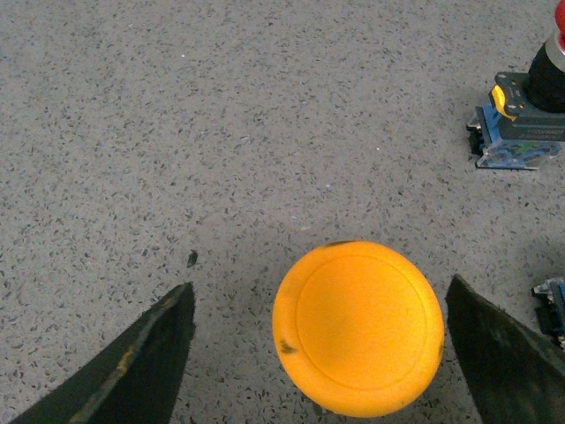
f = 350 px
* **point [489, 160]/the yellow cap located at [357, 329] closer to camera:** The yellow cap located at [357, 329]
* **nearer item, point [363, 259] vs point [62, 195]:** Point [363, 259]
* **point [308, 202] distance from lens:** 17.5 cm
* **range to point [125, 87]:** 21.2 cm
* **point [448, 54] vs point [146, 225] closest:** Point [146, 225]
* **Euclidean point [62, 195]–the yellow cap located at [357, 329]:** 16.6 cm
